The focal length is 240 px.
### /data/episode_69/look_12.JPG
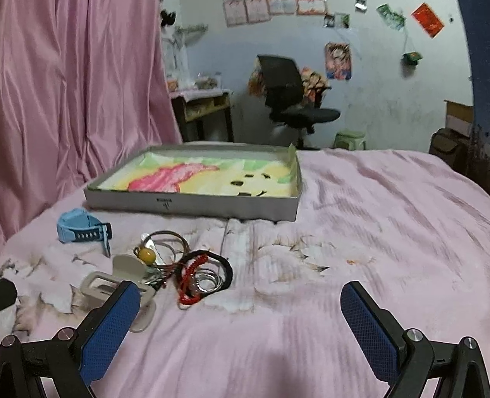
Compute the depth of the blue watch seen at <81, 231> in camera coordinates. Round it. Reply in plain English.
24 cm, roughly.
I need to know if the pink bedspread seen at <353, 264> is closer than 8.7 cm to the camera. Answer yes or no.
no
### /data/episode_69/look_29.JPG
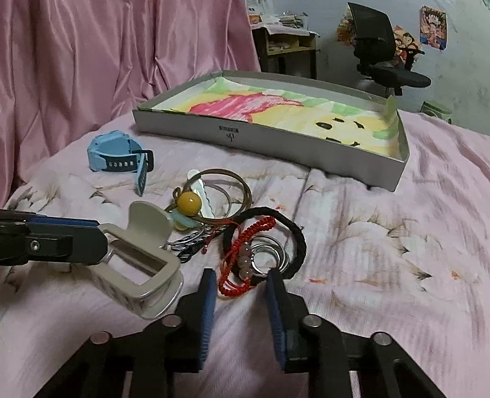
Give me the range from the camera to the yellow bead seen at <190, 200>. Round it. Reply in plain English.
The camera is 16 cm from the yellow bead seen at <190, 200>.
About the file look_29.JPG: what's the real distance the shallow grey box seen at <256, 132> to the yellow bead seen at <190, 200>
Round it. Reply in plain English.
10 cm or so.
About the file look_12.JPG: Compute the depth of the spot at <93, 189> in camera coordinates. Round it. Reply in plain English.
Roughly 36 cm from the viewpoint.
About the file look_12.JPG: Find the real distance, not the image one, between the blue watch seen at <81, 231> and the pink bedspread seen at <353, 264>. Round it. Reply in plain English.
I'd say 31 cm.
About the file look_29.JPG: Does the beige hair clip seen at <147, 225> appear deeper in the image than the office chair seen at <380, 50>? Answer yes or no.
no
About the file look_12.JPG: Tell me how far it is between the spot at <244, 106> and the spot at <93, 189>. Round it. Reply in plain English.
roughly 194 cm
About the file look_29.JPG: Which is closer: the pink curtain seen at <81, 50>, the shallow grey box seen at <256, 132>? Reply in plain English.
The shallow grey box is nearer the lens.
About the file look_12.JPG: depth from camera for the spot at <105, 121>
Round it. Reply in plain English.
The camera is 88 cm from the spot at <105, 121>.
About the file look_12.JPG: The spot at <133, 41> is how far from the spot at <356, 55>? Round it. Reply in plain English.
approx 180 cm
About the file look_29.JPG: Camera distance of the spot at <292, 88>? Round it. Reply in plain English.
About 41 cm from the camera.
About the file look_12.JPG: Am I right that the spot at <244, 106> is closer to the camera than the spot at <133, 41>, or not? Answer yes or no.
no
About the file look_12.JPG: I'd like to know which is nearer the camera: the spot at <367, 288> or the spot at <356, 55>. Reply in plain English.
Going with the spot at <367, 288>.
